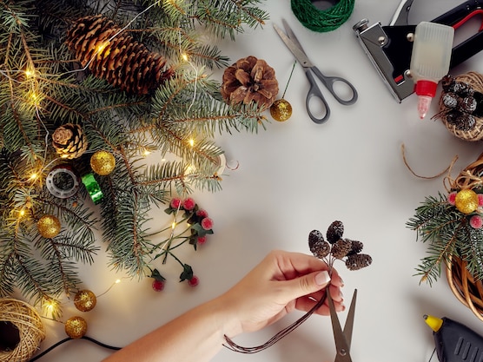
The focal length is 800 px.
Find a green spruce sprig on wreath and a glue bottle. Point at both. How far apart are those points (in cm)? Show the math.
Green spruce sprig on wreath: pixel (456, 233), depth ≈ 98.2 cm
Glue bottle: pixel (430, 61), depth ≈ 102.2 cm
Difference in the image plane ≈ 21.9 cm
Depth difference = 102.2 - 98.2 = 4.0 cm
Straight-line distance = √(difference in the image plane² + depth difference²) = √(21.9² + 4.0²) = 22.3 cm
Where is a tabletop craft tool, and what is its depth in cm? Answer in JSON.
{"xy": [317, 73], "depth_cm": 106.3}
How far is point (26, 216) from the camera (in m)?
0.97
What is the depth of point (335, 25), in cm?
105.0
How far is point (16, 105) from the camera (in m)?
0.94
